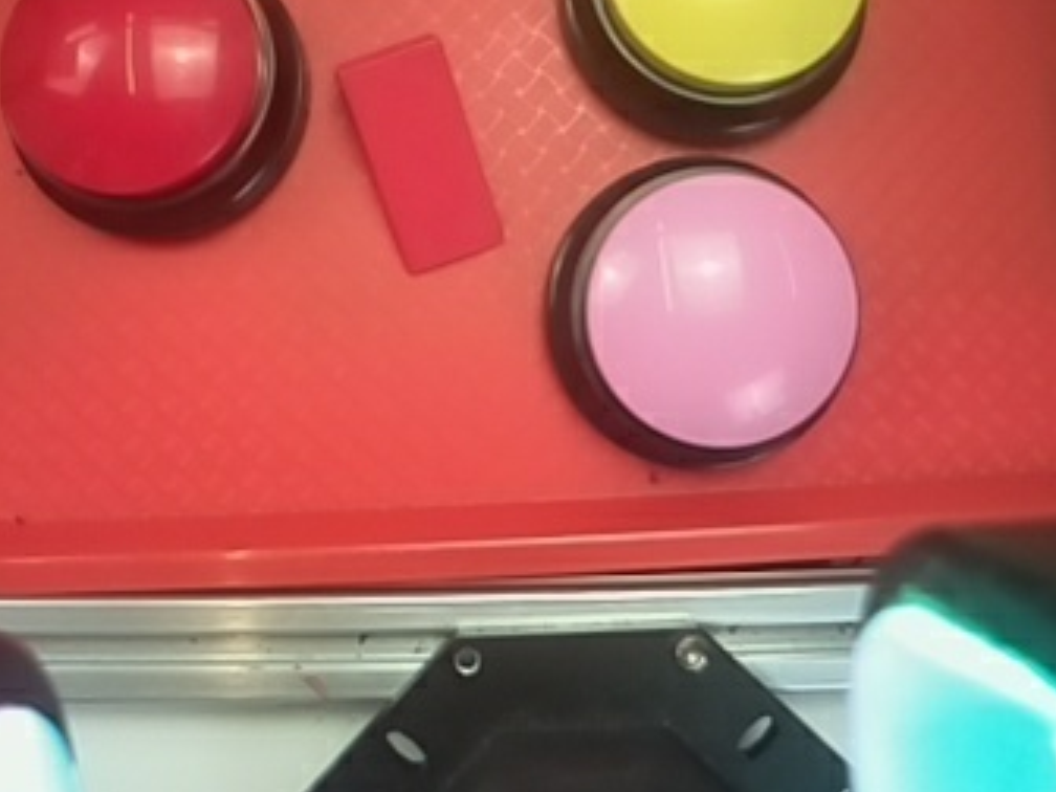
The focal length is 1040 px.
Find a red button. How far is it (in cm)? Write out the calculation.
Location: (133, 67)
Edges: (1, 67), (271, 67)
Span in pixels = 271 - 1 = 270 px
Physical span ~ 7.1 cm
Distance from the camera = focal length * physical span / span in pixels = 1040 * 7.1 / 270 = 27.3 cm
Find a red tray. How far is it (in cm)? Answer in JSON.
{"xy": [77, 407], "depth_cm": 29.7}
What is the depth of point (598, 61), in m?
0.293
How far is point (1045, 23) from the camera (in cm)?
30.8
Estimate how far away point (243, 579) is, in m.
0.285
